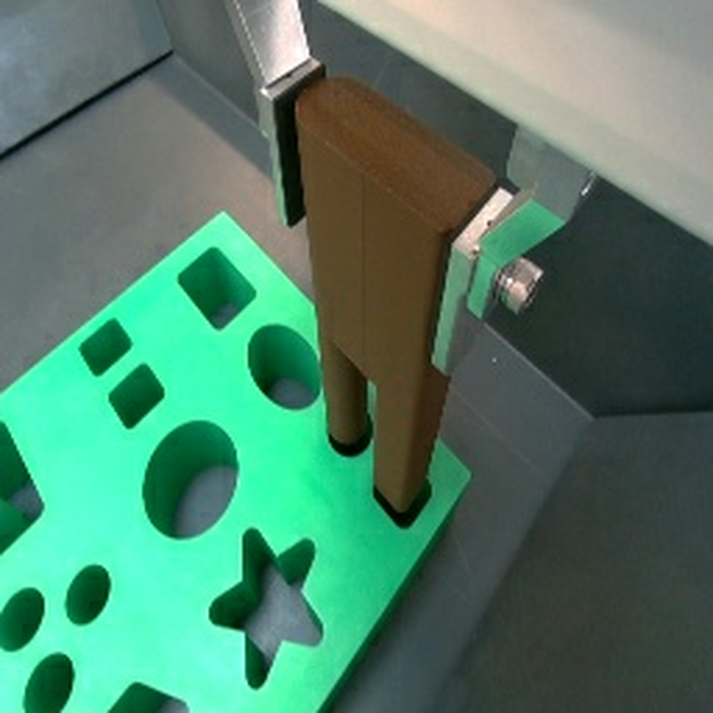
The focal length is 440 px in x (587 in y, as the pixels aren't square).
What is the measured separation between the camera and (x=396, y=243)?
0.122 m

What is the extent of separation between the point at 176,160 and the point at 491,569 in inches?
15.77

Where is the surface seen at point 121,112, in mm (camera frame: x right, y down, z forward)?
(-248, -199, 470)

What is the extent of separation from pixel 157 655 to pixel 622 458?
0.924 feet

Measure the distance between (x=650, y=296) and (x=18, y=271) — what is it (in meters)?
0.489

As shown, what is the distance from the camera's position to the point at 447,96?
0.292m

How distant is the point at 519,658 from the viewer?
0.739 ft

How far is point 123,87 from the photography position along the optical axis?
48.9 cm

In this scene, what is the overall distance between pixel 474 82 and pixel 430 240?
3.6cm

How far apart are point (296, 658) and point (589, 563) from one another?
0.162 meters

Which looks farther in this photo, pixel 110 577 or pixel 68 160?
pixel 68 160

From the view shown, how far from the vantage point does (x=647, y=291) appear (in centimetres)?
25.8

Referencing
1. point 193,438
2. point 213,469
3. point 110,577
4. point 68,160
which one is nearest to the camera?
point 110,577

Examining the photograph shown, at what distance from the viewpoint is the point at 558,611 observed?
230 mm

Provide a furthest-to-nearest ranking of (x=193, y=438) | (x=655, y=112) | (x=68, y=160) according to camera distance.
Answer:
(x=68, y=160) → (x=193, y=438) → (x=655, y=112)

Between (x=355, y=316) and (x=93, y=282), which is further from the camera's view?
(x=93, y=282)

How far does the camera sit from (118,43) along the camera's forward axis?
0.482 meters

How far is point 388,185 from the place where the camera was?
4.53 inches

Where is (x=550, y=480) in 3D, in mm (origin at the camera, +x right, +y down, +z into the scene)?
(143, 66, 307)

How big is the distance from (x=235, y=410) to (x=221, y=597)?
0.081 m

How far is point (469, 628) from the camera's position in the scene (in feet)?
0.873

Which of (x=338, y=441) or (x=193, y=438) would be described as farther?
(x=193, y=438)

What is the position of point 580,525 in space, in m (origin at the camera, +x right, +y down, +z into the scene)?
(0.141, 0.077, 0.262)
